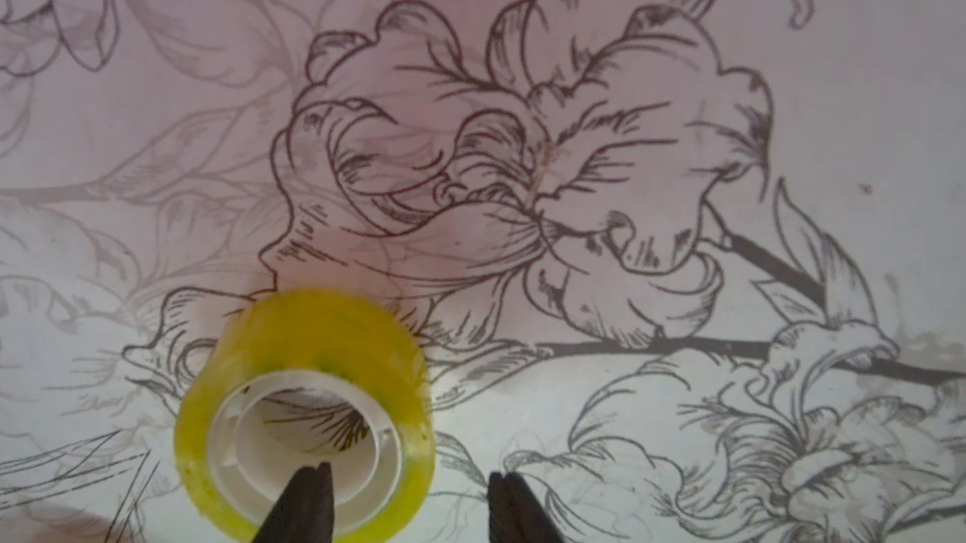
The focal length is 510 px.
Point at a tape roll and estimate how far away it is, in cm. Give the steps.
Pixel: (316, 359)
Edges: (184, 399), (433, 440)
Size in pixels = √((433 - 184)² + (440 - 399)²) = 252 px
Physical size ≈ 4.4 cm
Distance = focal length · physical size / size in pixels = 510 · 4.4 / 252 = 8.9 cm
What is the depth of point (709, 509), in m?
0.118
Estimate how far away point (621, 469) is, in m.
0.115
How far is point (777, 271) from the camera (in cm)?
10.0
